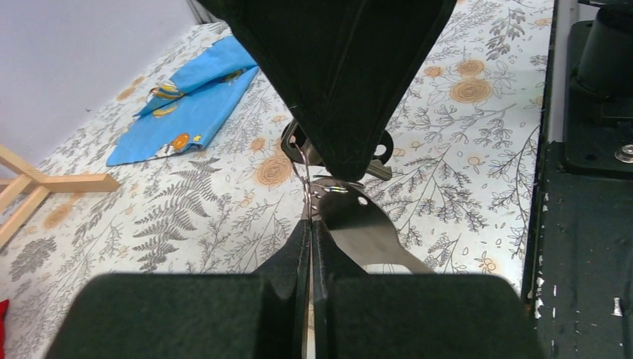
<question>Report the depth difference of pixel x=84, y=32 with respect to pixel x=578, y=143. Report lengths in millimeters.</question>
<answer>343 mm.</answer>
<question>Range to pixel x=592, y=241? Report lengths in millimeters.</question>
<answer>206 mm.</answer>
<question>I'd like to know which is nearer the camera: pixel x=579, y=263 or pixel x=428, y=190.</question>
<answer>Pixel x=579, y=263.</answer>
